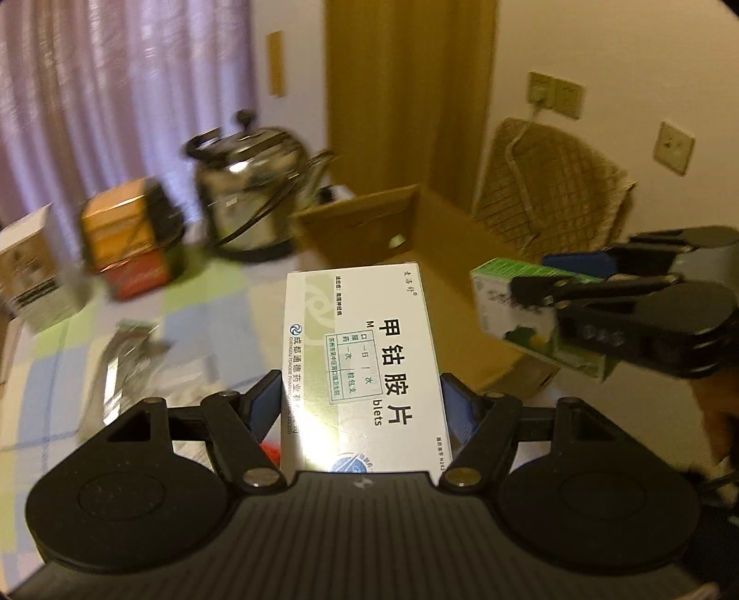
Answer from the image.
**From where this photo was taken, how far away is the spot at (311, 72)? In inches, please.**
around 26.9 in

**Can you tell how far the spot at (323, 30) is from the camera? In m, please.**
around 0.562 m

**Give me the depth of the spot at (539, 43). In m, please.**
around 0.613 m

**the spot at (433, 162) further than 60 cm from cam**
yep

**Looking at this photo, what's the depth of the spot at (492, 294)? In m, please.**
around 0.225 m

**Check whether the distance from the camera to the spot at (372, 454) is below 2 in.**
nope

